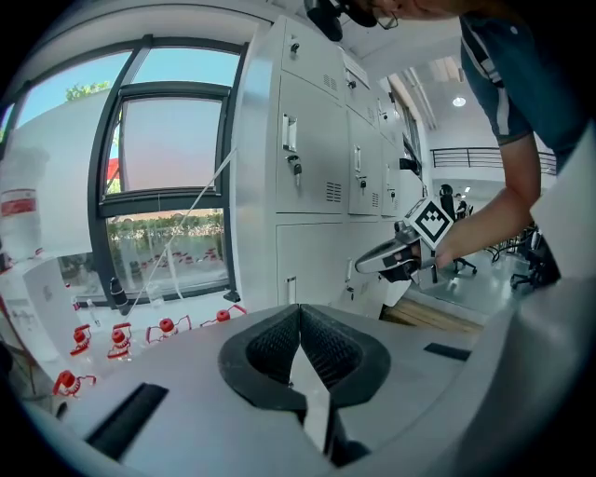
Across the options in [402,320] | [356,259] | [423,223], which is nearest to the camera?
[423,223]

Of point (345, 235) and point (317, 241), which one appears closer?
point (317, 241)

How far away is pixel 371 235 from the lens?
0.65 metres

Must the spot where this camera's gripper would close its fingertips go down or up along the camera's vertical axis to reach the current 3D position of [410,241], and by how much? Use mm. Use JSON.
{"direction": "up", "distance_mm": 47}

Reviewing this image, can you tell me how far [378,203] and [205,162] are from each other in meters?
1.13

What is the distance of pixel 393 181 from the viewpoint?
737 mm

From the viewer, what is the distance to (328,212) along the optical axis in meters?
0.46

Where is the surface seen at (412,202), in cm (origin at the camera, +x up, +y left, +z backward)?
(26.0, -83.0, -85.2)

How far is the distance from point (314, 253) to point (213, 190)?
838 millimetres

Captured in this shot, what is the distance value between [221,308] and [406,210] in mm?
1434

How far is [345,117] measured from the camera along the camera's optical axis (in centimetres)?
43.6

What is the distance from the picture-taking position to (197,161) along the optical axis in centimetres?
78.4

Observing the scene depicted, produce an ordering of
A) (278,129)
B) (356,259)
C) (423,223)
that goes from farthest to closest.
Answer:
1. (356,259)
2. (278,129)
3. (423,223)

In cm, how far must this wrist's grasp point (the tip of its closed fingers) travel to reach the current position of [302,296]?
36.9

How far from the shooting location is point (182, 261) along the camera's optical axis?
841 mm

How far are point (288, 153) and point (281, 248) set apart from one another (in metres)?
0.26

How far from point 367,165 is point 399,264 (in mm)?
513

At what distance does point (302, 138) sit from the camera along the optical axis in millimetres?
353

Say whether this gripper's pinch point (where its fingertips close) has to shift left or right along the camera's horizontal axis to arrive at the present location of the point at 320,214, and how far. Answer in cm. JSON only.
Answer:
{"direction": "right", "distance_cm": 6.2}

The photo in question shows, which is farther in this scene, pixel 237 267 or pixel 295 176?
pixel 237 267

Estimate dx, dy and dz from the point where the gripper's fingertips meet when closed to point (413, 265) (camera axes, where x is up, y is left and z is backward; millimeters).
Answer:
(0, -213, -113)

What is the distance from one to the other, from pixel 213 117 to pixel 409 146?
15.431 feet

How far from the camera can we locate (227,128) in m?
0.79

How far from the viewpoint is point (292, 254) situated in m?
0.40

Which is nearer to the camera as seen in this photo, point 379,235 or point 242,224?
point 242,224

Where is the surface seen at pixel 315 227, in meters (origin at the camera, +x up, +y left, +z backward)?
(0.032, -0.051, -0.434)

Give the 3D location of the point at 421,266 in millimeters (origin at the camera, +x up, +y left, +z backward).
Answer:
(-50, -210, -194)
